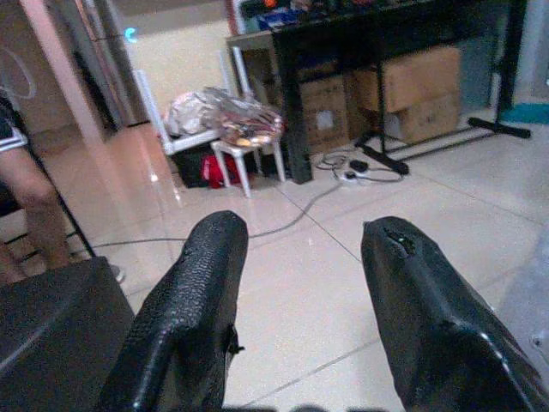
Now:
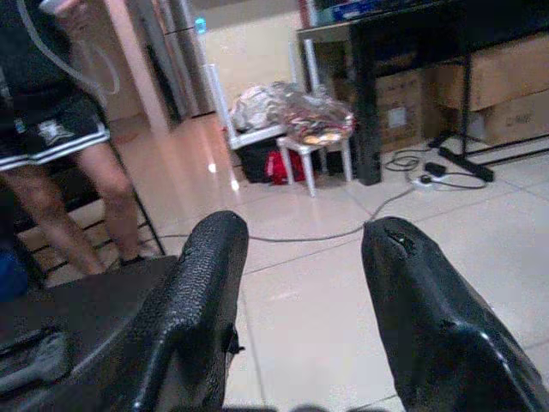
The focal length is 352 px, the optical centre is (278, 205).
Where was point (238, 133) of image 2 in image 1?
[172, 138]
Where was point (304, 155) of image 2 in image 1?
[238, 158]
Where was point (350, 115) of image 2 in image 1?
[278, 118]
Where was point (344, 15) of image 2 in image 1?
[269, 24]
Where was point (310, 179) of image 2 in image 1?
[244, 181]
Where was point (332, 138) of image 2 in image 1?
[263, 140]
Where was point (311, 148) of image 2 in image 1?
[244, 150]
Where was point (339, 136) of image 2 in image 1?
[269, 137]
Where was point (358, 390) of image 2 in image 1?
[289, 369]
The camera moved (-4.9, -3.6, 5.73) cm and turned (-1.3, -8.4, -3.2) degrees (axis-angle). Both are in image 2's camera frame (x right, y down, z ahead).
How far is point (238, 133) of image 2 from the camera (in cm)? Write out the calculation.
Match in image 1: (172, 138)
Lens distortion: small
Corrected for the turn = (172, 138) rotated by (1.3, 8.4, 3.2) degrees = (230, 128)
Disparity in x = 230 − 238 = -8 px, too small to triangulate
Estimated depth ≈ 182.6 cm
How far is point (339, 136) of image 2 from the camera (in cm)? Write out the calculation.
Match in image 1: (269, 137)
Lens distortion: small
Corrected for the turn = (269, 137) rotated by (1.3, 8.4, 3.2) degrees = (325, 129)
Disparity in x = 325 − 339 = -14 px
Pixels from centre = 325 − 278 = 47 px
Depth = (focal length × move right − pixels from centre × move ahead) / disparity = (352 × (-4.9) − 47 × 5.73) / (-14) = (-1724.8 − 269.31) / (-14) = -1994.11 / (-14) = 142.4 cm
